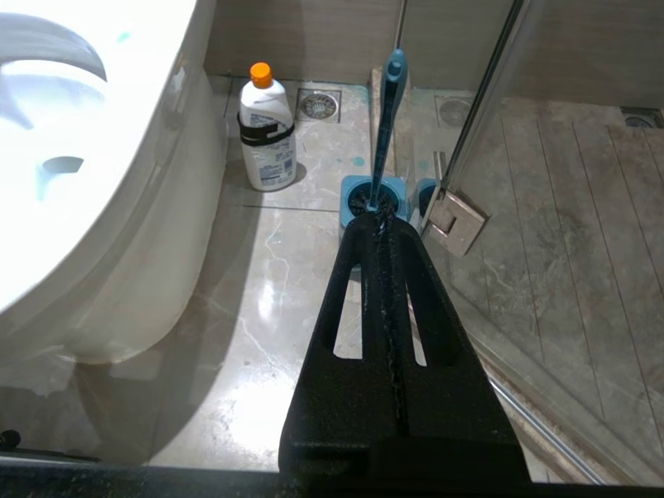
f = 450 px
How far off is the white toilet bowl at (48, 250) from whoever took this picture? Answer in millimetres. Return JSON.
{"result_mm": 350}
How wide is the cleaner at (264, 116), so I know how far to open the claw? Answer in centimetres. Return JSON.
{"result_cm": 8.9}
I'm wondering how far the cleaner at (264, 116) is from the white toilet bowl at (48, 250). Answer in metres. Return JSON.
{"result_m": 0.408}
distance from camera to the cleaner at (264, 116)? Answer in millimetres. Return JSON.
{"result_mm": 683}
